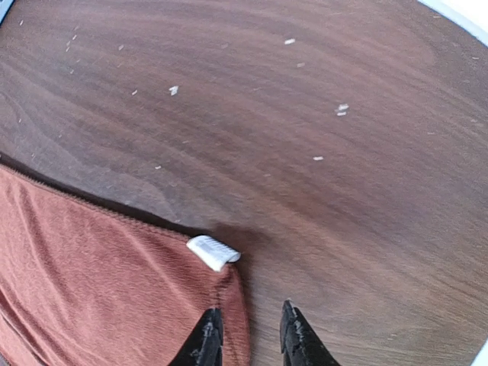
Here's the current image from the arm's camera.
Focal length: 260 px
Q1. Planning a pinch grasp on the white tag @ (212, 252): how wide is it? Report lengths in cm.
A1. 1.5 centimetres

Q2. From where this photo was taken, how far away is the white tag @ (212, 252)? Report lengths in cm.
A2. 15.3 centimetres

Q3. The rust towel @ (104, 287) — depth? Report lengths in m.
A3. 0.168 metres

